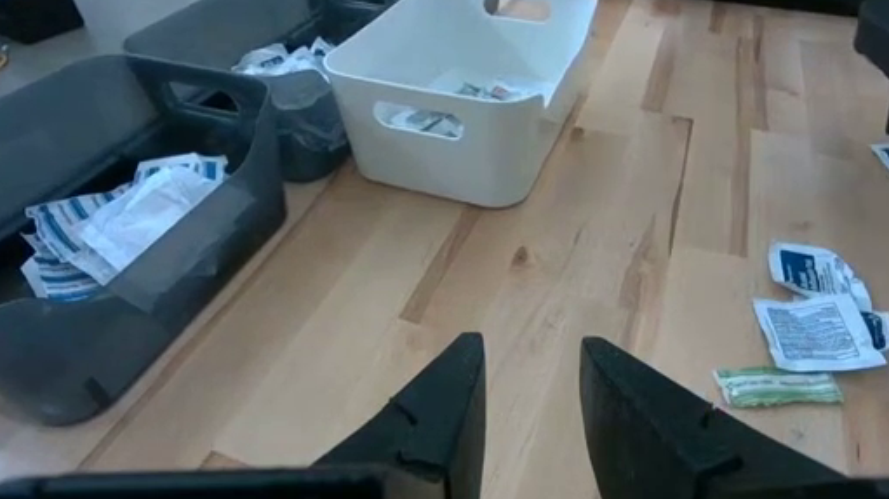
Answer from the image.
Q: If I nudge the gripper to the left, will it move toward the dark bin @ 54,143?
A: yes
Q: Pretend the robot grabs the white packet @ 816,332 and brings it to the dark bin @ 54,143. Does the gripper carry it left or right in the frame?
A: left
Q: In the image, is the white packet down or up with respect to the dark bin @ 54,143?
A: down
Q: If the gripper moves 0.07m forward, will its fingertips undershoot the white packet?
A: yes
